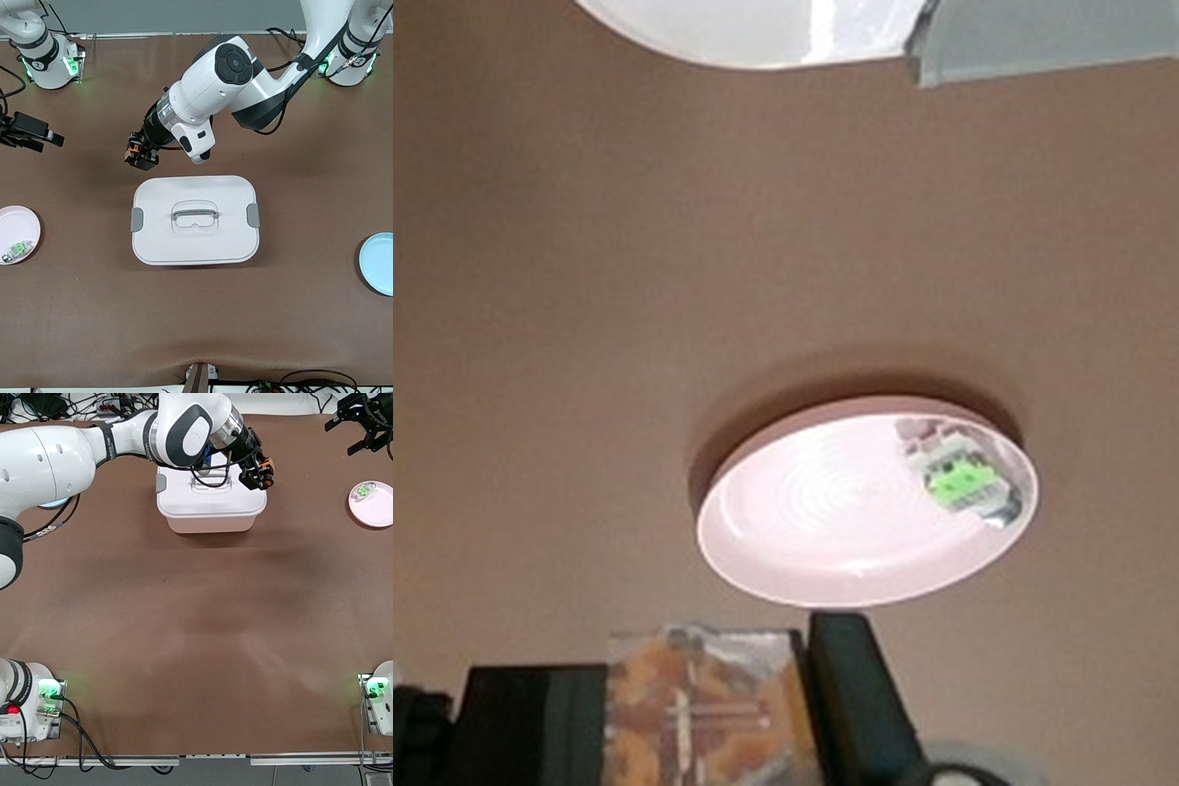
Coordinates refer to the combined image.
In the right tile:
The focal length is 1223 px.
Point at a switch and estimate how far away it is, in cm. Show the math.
Location: (703, 728)
Opposite edges: (606, 722), (813, 734)
Span in pixels = √((813 − 606)² + (734 − 722)²) = 207 px
Physical span ≈ 2.2 cm
Distance from the camera = focal length × physical span ÷ span in pixels = 1223 × 2.2 ÷ 207 = 13.0 cm
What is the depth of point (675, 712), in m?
0.132
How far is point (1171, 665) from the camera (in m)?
0.835
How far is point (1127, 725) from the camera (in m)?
0.896
